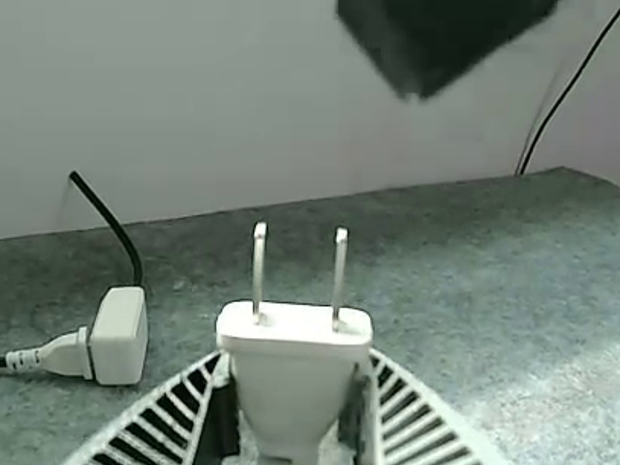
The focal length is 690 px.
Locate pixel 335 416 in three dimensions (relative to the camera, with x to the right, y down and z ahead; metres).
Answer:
(0.005, 0.032, 0.119)

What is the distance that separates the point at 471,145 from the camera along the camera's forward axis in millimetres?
637

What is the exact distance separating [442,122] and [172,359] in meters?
0.35

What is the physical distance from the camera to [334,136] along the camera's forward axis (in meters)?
0.55

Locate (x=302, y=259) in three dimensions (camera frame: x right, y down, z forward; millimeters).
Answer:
(-5, 19, 468)

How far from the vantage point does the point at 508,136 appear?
65.7 centimetres

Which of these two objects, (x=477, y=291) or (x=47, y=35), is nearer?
(x=47, y=35)

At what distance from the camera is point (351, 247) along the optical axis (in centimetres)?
49.8

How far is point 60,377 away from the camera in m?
0.32

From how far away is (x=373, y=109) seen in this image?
0.56 meters

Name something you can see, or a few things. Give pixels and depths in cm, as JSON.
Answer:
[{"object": "plain white wall", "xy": [108, 35], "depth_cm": 41.9}]

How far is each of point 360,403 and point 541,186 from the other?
0.60 m

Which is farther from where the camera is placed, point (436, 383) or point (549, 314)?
point (549, 314)

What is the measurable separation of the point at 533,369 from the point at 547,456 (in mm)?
71

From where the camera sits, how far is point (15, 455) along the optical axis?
0.28m

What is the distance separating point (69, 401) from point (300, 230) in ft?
0.78

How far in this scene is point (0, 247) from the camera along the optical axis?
42.3 centimetres

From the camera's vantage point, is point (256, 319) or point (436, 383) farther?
point (436, 383)
